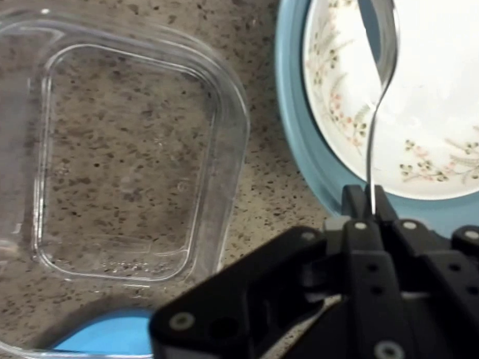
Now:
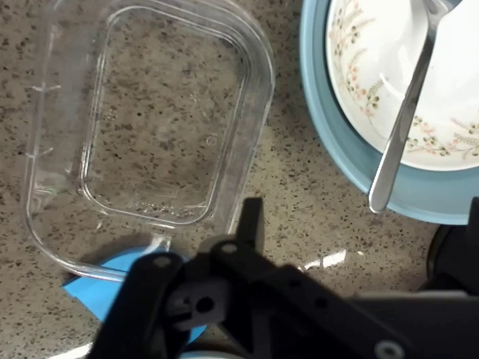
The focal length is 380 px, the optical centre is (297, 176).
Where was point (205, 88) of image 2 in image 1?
[171, 129]
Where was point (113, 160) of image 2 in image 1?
[72, 219]
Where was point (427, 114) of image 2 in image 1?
[420, 136]
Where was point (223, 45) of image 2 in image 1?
[187, 80]
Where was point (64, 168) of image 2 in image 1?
[14, 233]
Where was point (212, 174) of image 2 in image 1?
[187, 222]
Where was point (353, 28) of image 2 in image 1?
[332, 52]
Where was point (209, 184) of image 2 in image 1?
[185, 233]
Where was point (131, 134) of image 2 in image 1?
[89, 188]
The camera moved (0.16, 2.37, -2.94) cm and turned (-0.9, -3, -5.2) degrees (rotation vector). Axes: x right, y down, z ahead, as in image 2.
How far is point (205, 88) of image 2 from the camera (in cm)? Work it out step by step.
Same point in image 1: (171, 129)
Lens distortion: small
With the camera's turn undone = (171, 129) rotated by (0.9, 3, 5.2) degrees = (197, 114)
Disparity in y = 114 - 88 = 26 px
Pixels from centre = 114 - 176 = -62 px
Depth = (focal length * move down - pixels from centre * move ahead) / disparity = (380 * 2.37 - (-62) * (-2.94)) / 26 = (900.6 - 182.28) / 26 = 718.32 / 26 = 27.6 cm
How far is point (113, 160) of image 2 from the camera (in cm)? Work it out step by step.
Same point in image 1: (72, 219)
Lens distortion: small
With the camera's turn undone = (72, 219) rotated by (0.9, 3, 5.2) degrees = (96, 193)
Disparity in y = 193 - 160 = 33 px
Pixels from centre = 193 - 176 = 17 px
Depth = (focal length * move down - pixels from centre * move ahead) / disparity = (380 * 2.37 - 17 * (-2.94)) / 33 = (900.6 - (-49.98)) / 33 = 950.58 / 33 = 28.8 cm
